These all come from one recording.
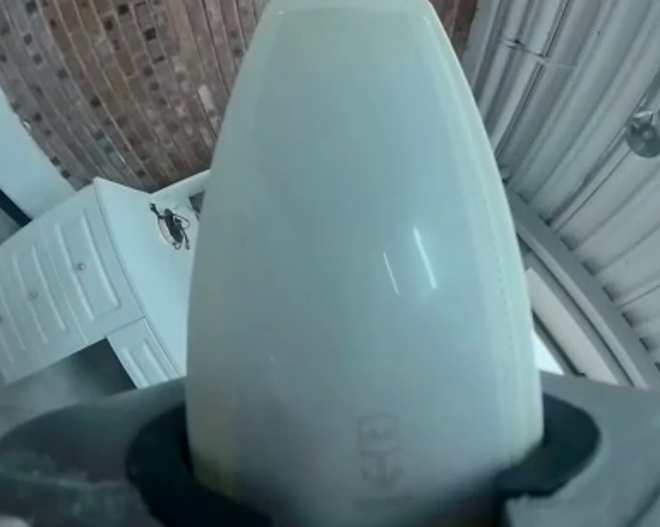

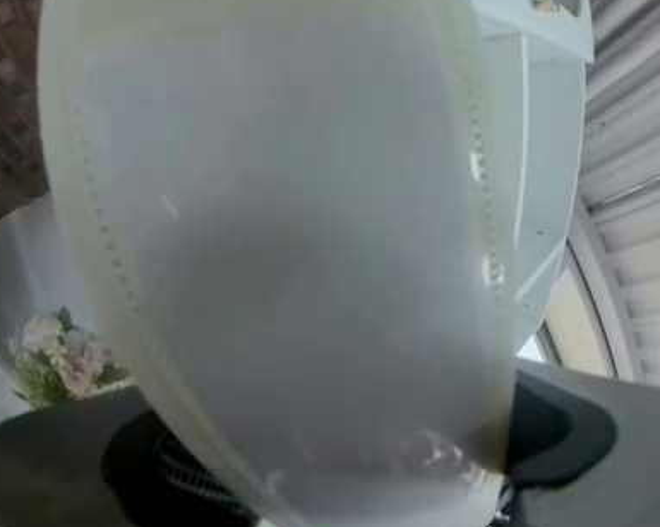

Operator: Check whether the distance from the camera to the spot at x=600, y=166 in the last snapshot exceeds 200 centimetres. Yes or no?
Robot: no
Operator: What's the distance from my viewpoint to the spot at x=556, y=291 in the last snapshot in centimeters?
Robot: ~111.6 centimetres
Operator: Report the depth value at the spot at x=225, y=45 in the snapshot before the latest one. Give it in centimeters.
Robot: ~72.4 centimetres
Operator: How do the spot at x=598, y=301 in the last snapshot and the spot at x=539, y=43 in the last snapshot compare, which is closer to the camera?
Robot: the spot at x=539, y=43 in the last snapshot
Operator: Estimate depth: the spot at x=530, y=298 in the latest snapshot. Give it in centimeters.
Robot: ~58.5 centimetres
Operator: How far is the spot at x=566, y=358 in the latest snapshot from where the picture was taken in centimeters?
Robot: ~118.0 centimetres
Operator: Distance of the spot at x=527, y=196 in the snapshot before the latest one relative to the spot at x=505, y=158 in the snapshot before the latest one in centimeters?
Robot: ~33.6 centimetres
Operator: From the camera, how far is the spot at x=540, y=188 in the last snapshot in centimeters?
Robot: ~44.7 centimetres
